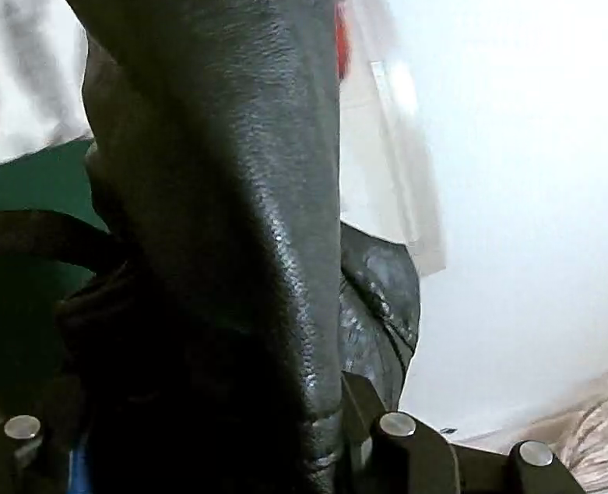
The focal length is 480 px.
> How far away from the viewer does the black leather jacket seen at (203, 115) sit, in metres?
Somewhere near 0.065m.
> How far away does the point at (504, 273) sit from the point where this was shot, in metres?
1.370m from the camera.
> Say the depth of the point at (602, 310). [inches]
Depth: 56.2in.
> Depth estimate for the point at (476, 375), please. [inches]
I'd say 57.5in.
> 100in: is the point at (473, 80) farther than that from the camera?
Nope
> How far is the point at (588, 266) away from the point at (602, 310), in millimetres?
Around 193mm, point to point.
